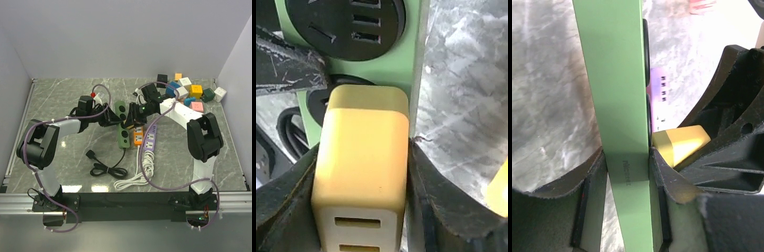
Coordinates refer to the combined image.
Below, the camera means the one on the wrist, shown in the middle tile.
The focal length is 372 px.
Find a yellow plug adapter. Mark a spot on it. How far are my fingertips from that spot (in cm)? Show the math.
Where the fingertips would meet: at (368, 148), depth ≈ 14.9 cm
Yellow plug adapter: at (360, 165), depth ≈ 10.3 cm
Forward = object depth - fingertip depth = 10.3 - 14.9 = -4.6 cm
Right of the fingertips ≈ -0.1 cm
Down from the fingertips ≈ -0.1 cm
Straight-line distance = sqrt(forward^2 + right^2 + down^2) = sqrt((-4.6)^2 + (-0.1)^2 + (-0.1)^2) = 4.6 cm
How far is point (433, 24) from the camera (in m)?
0.218
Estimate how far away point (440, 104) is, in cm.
24.2
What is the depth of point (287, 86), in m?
0.132
